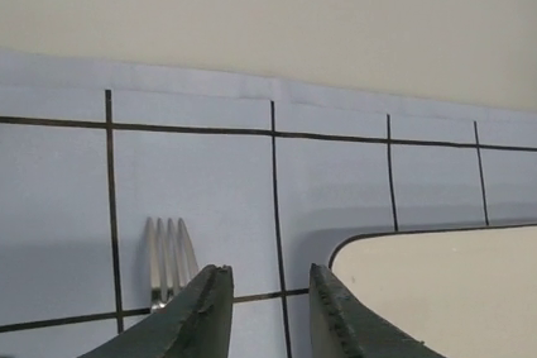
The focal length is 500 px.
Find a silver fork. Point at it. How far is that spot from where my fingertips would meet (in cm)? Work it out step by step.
Where the fingertips would meet: at (268, 277), depth ≈ 14.9 cm
Silver fork: at (173, 263), depth ≈ 22.6 cm
Forward = object depth − fingertip depth = 22.6 − 14.9 = 7.7 cm
Right of the fingertips ≈ -4.3 cm
Down from the fingertips ≈ 0.3 cm
Straight-line distance = √(forward² + right² + down²) = √(7.7² + (-4.3)² + 0.3²) = 8.8 cm
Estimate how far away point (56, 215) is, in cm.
20.4
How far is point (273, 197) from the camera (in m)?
0.26
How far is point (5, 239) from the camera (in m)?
0.19
